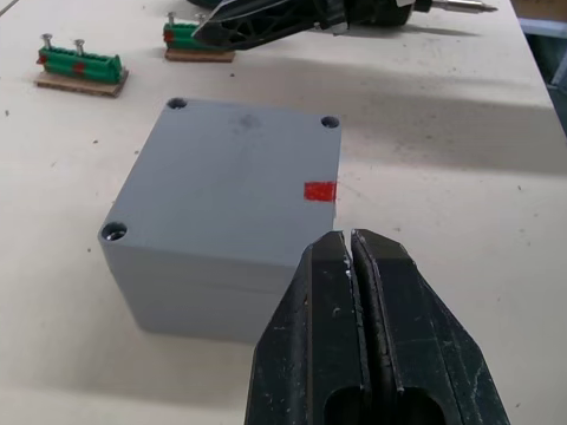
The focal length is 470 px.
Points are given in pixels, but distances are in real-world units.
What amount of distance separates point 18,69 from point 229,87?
5.08 inches

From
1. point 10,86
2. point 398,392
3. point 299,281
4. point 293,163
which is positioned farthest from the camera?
point 10,86

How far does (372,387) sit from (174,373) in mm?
121

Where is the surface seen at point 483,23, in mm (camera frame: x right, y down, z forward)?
(160, -151, 361)

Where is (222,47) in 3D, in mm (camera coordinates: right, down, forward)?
(-34, -94, 265)

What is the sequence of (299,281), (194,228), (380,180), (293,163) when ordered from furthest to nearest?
(380,180) > (293,163) > (194,228) > (299,281)

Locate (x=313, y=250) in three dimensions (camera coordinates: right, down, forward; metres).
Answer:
(0.005, 0.007, 0.082)

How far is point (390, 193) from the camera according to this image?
0.760ft

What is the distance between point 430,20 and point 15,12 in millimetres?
303

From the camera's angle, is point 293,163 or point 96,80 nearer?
point 293,163

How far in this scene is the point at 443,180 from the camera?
240 mm

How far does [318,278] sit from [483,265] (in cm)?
15.7

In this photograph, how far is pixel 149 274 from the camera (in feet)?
0.472

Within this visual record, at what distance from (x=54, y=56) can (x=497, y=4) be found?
34.4 cm

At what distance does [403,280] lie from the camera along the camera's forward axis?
0.072 meters

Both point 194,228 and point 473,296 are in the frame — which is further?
point 473,296

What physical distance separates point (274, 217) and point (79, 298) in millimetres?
95

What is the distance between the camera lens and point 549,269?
0.206m

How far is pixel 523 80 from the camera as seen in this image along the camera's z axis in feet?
1.019

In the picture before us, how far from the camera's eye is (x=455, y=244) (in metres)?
0.212

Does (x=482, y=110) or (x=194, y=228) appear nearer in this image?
(x=194, y=228)

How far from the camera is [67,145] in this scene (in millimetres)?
244

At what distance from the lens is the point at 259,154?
16.3 centimetres
